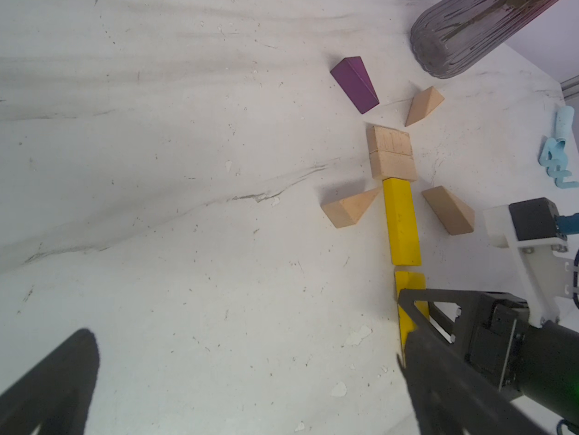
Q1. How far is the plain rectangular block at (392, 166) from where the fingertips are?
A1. 30.9 centimeters

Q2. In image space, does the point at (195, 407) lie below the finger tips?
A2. yes

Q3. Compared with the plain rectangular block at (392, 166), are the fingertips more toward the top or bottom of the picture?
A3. bottom

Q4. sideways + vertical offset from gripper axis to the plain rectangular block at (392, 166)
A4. right by 15.7 centimeters, down by 6.7 centimeters

